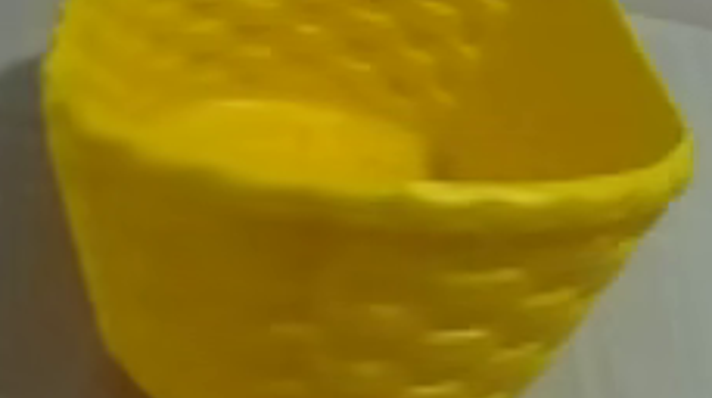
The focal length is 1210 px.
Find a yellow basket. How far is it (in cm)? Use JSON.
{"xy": [371, 132], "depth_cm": 52.9}
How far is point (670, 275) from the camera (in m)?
0.499
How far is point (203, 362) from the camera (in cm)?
34.6
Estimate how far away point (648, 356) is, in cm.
45.5
